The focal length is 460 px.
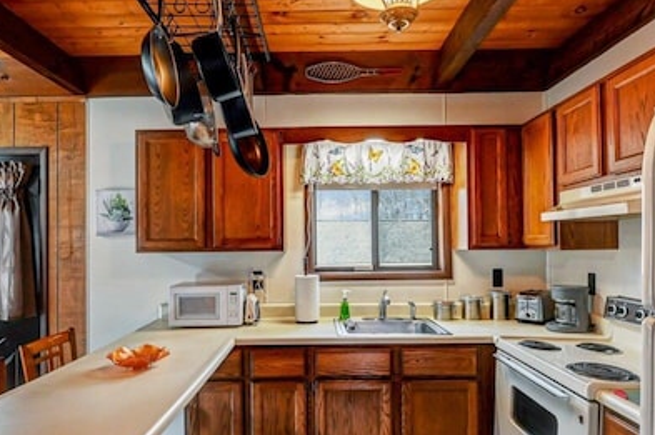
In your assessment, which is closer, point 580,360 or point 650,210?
point 650,210

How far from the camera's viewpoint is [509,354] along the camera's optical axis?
2287mm

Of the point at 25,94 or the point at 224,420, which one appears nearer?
the point at 224,420

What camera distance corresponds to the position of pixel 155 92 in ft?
5.30

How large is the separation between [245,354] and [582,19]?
2565 millimetres

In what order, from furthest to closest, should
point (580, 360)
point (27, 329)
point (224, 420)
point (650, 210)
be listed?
point (27, 329), point (224, 420), point (580, 360), point (650, 210)

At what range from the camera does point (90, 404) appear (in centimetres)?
131

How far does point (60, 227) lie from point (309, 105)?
1825 mm

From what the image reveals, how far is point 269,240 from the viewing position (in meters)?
2.82

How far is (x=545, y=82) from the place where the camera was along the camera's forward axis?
10.2 feet

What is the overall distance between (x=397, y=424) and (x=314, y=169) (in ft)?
5.30

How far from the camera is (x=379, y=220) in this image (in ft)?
10.6

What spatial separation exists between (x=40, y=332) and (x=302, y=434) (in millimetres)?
1876

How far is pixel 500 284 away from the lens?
3106 millimetres

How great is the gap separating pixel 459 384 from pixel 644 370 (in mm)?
1343

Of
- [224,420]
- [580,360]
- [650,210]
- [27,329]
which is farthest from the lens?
[27,329]

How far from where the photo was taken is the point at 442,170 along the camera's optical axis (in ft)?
10.2

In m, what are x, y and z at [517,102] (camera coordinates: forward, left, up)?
(3.18, -1.25, 0.75)

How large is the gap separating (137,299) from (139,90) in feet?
4.47

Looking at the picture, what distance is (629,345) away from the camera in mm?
2244

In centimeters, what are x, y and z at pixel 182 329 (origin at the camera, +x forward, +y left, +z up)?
(264, 85, -66)

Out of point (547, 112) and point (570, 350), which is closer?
point (570, 350)

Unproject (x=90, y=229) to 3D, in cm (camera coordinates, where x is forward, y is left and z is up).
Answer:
(302, 157, -8)
